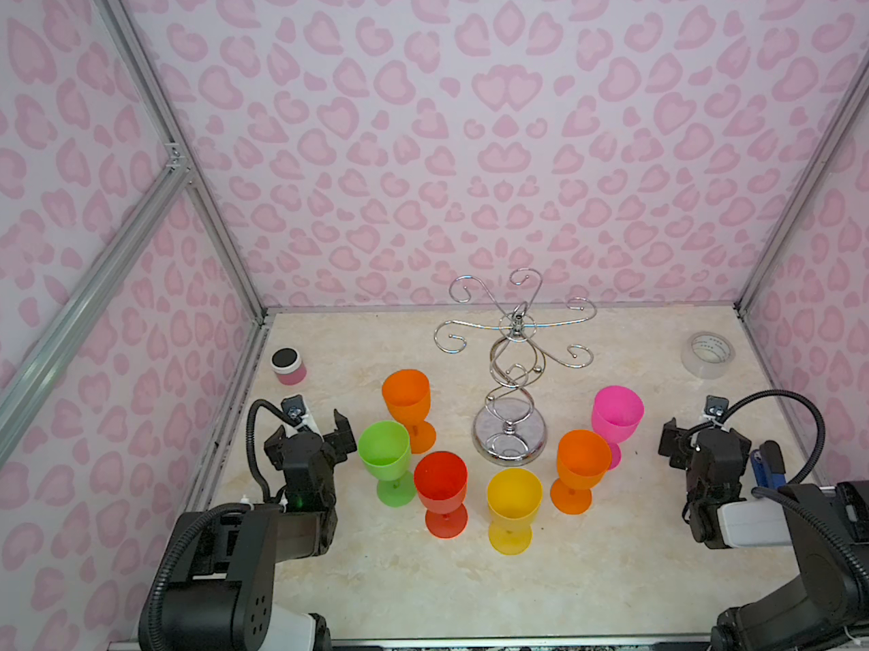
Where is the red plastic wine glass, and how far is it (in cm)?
(440, 479), 80.0 cm
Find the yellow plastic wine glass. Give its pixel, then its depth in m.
(514, 495), 0.814 m
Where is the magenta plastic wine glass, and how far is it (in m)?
(616, 411), 0.894 m
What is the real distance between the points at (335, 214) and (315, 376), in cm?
34.7
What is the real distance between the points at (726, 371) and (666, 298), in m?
0.24
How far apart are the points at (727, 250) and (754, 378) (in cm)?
29.2
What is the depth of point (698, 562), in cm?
85.6
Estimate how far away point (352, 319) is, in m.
1.22
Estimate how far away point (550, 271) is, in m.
1.19
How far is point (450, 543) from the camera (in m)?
0.88
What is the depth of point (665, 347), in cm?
115.8
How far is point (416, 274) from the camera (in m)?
1.19
